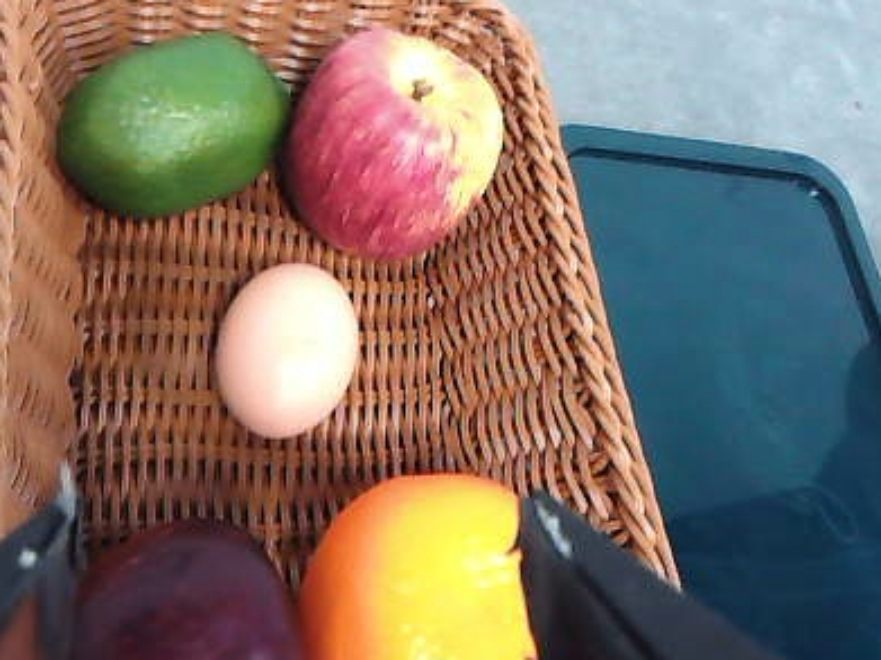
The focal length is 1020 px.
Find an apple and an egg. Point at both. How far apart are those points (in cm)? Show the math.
Apple: pixel (395, 145), depth ≈ 32.2 cm
Egg: pixel (289, 327), depth ≈ 31.3 cm
Difference across the image ≈ 6.6 cm
Depth difference = 32.2 − 31.3 = 0.9 cm
Total distance = √(difference across the image² + depth difference²) = √(6.6² + 0.9²) = 6.7 cm
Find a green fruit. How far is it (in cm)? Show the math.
Location: (174, 125)
Opposite edges: (62, 162), (284, 88)
Apparent span = √((284 − 62)² + (162 − 88)²) = 234 px
Actual span ≈ 7.8 cm
Distance = focal length × actual span ÷ apparent span = 1020 × 7.8 ÷ 234 = 34.0 cm
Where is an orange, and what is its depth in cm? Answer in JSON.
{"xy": [413, 609], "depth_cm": 26.0}
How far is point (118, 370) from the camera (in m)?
0.327
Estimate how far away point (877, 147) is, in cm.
52.6
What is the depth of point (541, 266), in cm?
34.6
